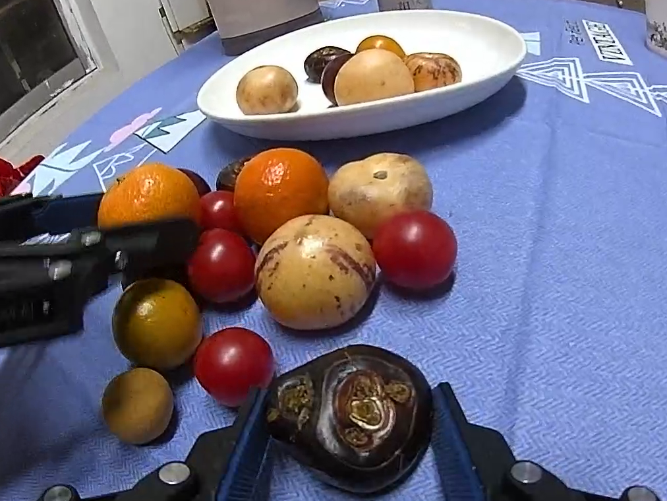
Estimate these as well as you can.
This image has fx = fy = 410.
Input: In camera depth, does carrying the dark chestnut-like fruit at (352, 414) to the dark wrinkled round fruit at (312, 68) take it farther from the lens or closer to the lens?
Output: farther
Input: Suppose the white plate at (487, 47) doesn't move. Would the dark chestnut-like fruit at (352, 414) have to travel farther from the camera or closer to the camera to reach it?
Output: farther
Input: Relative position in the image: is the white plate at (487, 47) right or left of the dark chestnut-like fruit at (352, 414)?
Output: right
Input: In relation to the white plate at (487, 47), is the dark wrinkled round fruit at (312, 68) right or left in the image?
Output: left
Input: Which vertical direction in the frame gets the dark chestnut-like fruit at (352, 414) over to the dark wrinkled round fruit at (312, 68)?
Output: up
